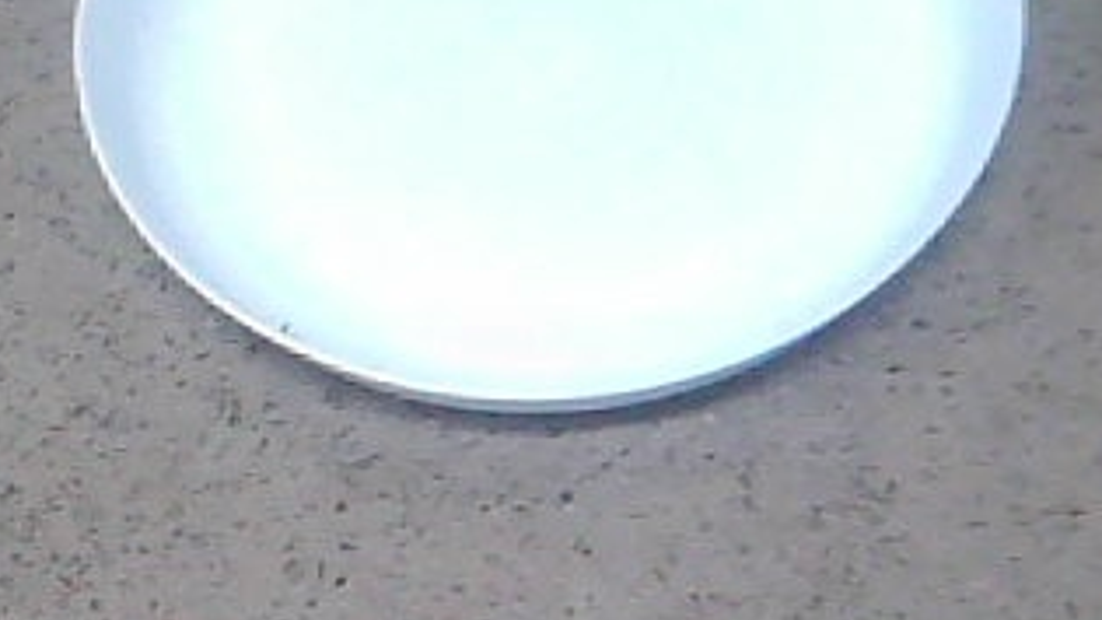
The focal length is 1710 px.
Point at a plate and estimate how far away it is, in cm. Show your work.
Position in the image: (551, 61)
Opposite edges: (78, 89), (1016, 89)
Size in pixels = 1016 - 78 = 938 px
True size ≈ 17.8 cm
Depth = focal length × true size / size in pixels = 1710 × 17.8 / 938 = 32.4 cm
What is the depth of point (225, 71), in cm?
35.8
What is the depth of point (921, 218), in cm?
31.3
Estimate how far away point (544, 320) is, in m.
0.33
